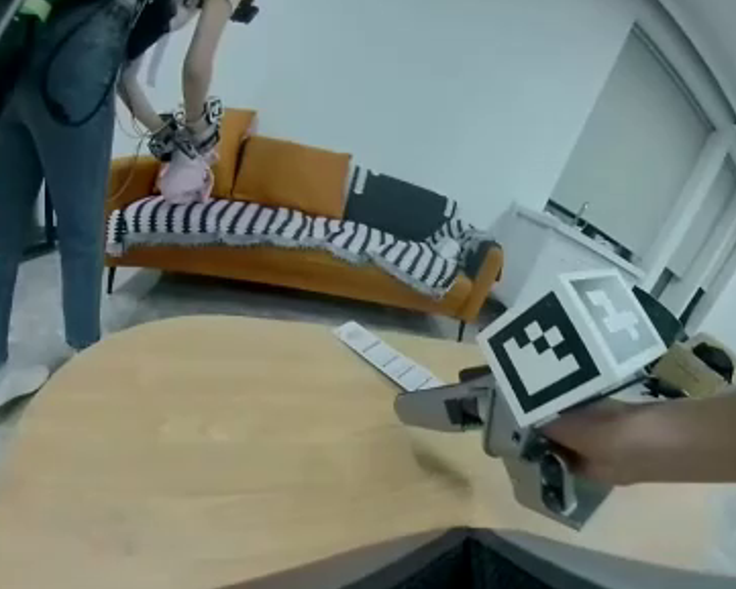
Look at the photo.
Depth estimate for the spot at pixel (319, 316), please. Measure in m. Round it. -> ~1.48 metres
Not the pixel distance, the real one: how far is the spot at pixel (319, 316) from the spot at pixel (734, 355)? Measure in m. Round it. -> ~3.32 metres
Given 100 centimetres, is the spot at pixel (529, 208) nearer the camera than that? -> no
